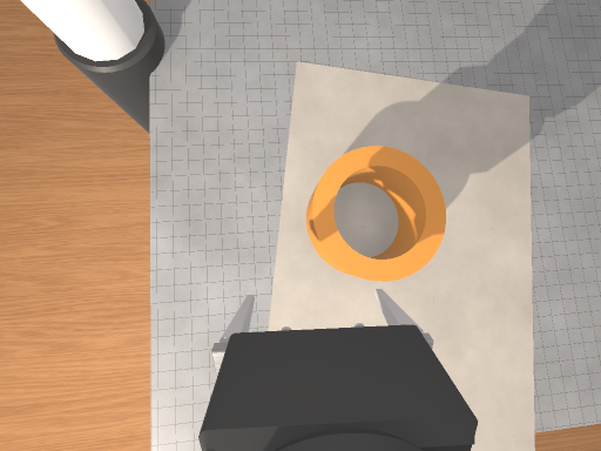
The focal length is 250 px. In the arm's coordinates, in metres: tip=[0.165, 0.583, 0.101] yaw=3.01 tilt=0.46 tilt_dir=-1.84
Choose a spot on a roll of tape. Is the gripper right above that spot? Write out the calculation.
Roll of tape: at (407, 200)
Where the gripper would land: (305, 283)
Gap right in the picture ≈ 0.094 m
Gap up in the picture ≈ 0.072 m
Picture right, in the arm's axes = (cos(yaw), sin(yaw)) = (cos(3.01), sin(3.01)) = (-0.991, 0.131)
Picture up, in the arm's axes = (-sin(yaw), cos(yaw)) = (-0.131, -0.991)
Move = gap right × picture right + gap up × picture up = 0.094 × (-0.991, 0.131) + 0.072 × (-0.131, -0.991) = (-0.103, -0.059) m
New position = tip + move = (0.165, 0.583) + (-0.103, -0.059) = (0.062, 0.524) m
Length of the move = √((-0.103)² + (-0.059)²) = 0.119 m
Lined up (within 0.02 m)? 0.119 ≥ 0.02, so no
